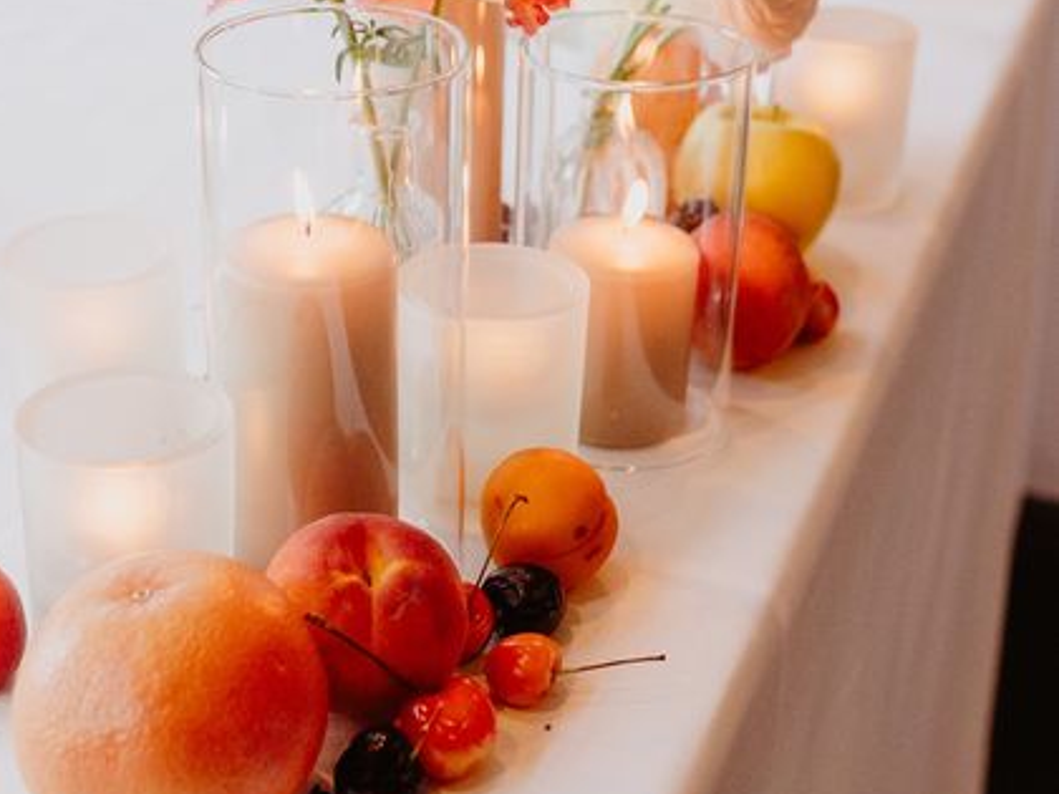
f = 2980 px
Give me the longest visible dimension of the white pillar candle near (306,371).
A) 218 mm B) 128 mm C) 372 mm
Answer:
B) 128 mm
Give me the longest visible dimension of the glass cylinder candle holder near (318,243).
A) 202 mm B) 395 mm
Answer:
A) 202 mm
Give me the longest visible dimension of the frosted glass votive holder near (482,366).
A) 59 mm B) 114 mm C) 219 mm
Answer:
B) 114 mm
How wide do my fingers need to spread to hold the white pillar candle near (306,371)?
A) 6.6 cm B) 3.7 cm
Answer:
A) 6.6 cm
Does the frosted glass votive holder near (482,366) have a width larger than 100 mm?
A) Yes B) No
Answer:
B) No
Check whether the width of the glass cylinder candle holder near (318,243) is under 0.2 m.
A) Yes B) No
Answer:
A) Yes
